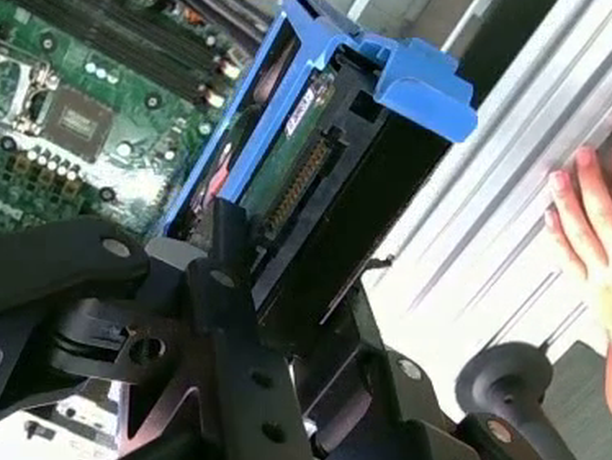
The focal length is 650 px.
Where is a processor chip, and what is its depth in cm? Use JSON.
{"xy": [77, 125], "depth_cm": 43.7}
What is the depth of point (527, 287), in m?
0.513
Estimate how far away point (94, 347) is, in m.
0.111
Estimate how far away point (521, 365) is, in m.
0.538
